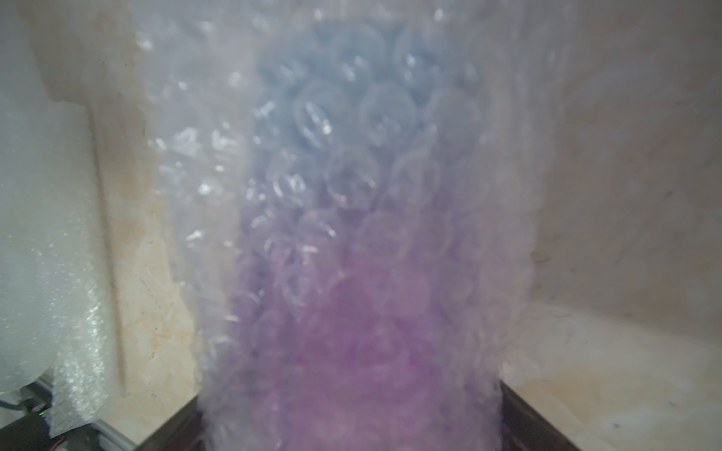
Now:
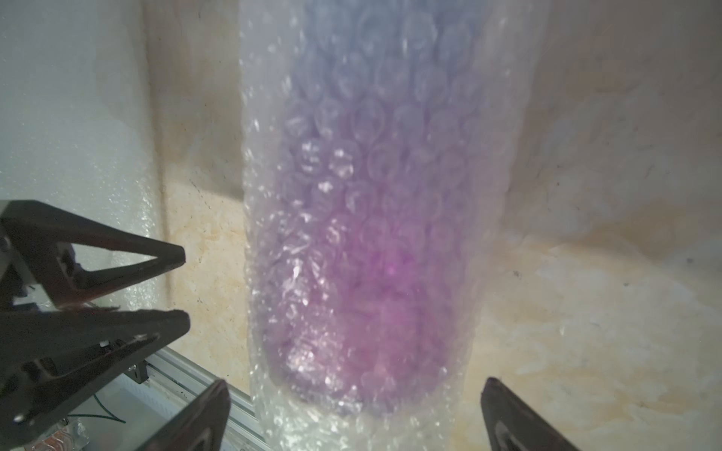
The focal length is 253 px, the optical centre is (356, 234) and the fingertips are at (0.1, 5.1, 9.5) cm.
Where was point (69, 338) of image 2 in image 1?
out of view
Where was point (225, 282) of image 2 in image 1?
[178, 380]
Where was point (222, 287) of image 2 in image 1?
[175, 385]
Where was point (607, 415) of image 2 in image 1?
out of view
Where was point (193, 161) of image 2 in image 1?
[142, 261]
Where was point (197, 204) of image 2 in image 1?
[148, 302]
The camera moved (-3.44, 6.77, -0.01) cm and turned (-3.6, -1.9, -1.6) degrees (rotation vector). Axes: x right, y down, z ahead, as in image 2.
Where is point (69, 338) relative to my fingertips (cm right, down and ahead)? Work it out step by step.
In image 1: out of view, so can't triangulate
Depth by eye ≈ 10.4 cm
Right of the camera ≈ -11.8 cm
Down from the camera ≈ 4.0 cm
Offset = (right, down, depth) - fingertips = (-11.8, 4.0, 10.4) - (0.1, 5.1, 9.5) = (-11.9, -1.1, 0.9) cm
Between the fingers? no
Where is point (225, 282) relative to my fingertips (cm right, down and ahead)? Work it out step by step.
In image 1: (178, 380)
Lens distortion: small, but non-square pixels can throw off triangulation
Depth by eye ≈ 26.7 cm
Right of the camera ≈ -13.9 cm
Down from the camera ≈ 4.7 cm
Offset = (right, down, depth) - fingertips = (-13.9, 4.7, 26.7) - (0.1, 5.1, 9.5) = (-14.0, -0.4, 17.2) cm
Between the fingers? no
